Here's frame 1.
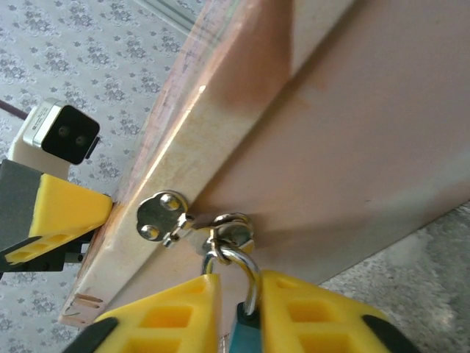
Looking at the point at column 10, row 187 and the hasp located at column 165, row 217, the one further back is the point at column 10, row 187.
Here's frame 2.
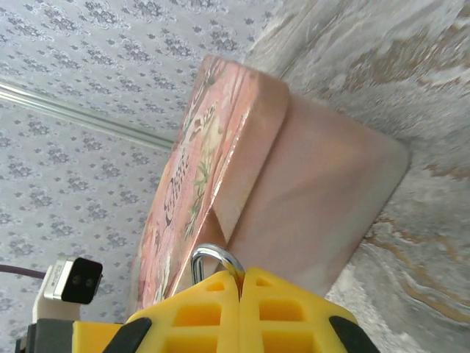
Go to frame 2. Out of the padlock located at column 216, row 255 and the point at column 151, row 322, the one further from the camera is the padlock located at column 216, row 255.
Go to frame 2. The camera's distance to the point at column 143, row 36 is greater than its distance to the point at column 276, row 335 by forty-three centimetres.
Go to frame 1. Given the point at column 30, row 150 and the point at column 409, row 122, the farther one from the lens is the point at column 30, row 150.
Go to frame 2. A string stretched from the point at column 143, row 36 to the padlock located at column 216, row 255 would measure fifty centimetres.
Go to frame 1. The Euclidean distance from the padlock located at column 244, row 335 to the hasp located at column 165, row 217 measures four centimetres.
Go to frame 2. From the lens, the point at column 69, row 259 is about twenty-eight centimetres away.
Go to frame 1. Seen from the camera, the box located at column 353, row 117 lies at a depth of seven centimetres.
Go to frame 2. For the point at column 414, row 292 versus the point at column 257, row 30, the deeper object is the point at column 257, row 30.
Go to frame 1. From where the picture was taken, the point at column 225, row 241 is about nine centimetres away.
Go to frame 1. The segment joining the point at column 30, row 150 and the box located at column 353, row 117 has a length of twenty-four centimetres.
